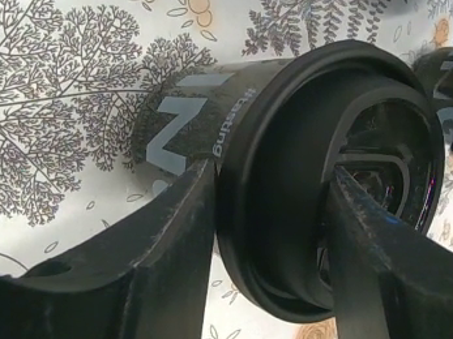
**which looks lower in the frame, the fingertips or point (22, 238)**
point (22, 238)

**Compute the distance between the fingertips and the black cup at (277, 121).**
0.7 in

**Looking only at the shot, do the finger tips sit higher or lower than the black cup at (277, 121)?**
lower

